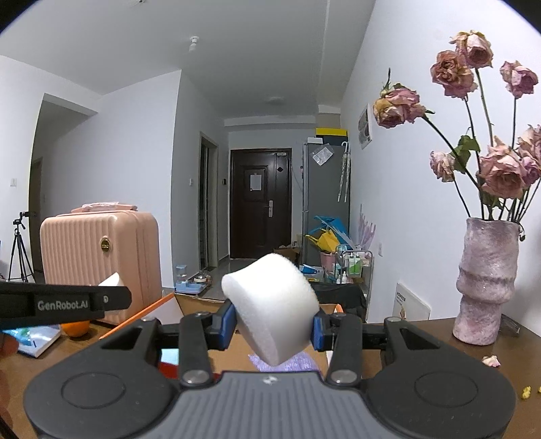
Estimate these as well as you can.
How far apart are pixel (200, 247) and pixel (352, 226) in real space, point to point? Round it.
~2.2 meters
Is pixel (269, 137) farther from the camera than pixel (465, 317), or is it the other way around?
pixel (269, 137)
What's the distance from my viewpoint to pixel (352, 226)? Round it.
~2.7 meters
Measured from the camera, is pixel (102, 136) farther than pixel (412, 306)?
yes
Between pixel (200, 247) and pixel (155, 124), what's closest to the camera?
pixel (155, 124)
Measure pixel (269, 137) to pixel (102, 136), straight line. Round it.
~3.0 meters
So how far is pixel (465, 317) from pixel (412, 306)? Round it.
~0.8 meters
